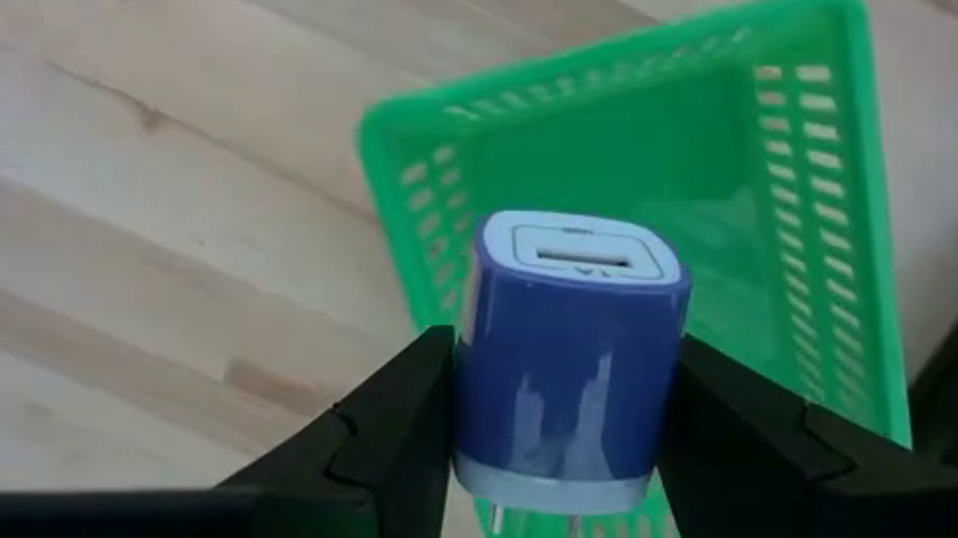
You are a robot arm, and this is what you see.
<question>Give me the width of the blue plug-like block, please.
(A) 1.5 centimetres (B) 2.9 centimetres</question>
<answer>B</answer>
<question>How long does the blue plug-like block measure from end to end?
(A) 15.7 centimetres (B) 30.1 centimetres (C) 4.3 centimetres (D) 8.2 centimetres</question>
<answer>C</answer>
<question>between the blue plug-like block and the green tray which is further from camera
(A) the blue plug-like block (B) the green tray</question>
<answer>B</answer>
